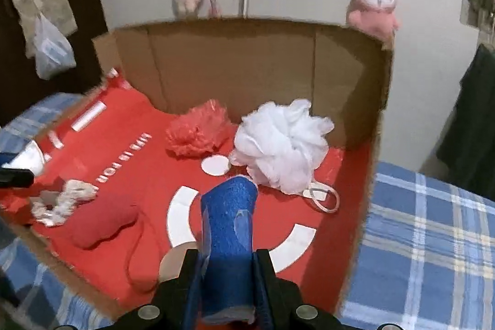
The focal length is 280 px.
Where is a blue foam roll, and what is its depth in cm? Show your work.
Position in the image: (228, 204)
Edges: (229, 179), (229, 322)
Apparent size = 322 - 179 = 143 px
Real size ≈ 6.3 cm
Distance from the camera = focal length · real size / apparent size = 280 · 6.3 / 143 = 12.3 cm
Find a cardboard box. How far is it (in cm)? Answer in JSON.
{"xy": [246, 64], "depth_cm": 29.1}
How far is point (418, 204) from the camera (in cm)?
23.8
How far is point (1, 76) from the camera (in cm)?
93.0
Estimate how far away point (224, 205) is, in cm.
12.4
